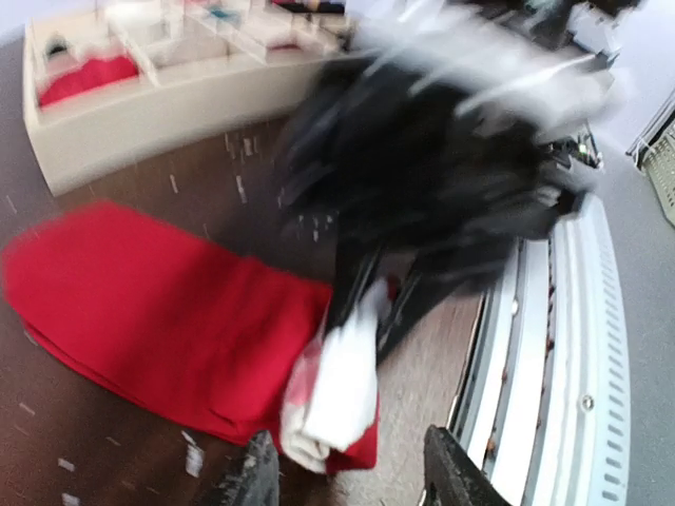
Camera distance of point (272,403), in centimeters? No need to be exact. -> 13cm
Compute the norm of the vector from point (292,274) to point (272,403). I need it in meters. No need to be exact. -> 0.07m
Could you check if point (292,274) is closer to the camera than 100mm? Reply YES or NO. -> NO
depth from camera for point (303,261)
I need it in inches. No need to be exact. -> 7in
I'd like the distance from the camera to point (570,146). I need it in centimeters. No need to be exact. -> 42cm
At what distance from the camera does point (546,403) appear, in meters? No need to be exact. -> 0.17m
